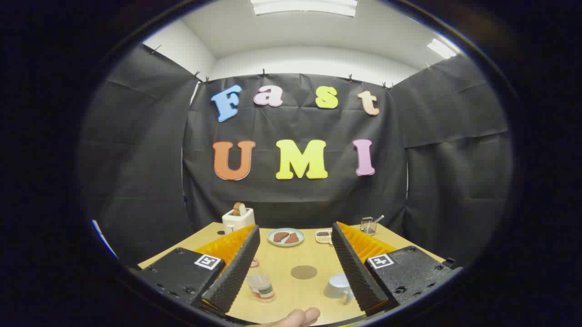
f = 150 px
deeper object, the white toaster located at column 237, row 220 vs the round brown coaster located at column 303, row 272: The white toaster
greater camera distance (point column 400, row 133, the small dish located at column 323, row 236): Point column 400, row 133
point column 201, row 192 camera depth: 923 millimetres
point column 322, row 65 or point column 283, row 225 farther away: Point column 322, row 65
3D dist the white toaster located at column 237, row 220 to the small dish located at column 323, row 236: 447 millimetres
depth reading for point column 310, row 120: 1042 millimetres
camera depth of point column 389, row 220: 986 millimetres
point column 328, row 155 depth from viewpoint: 1011 millimetres
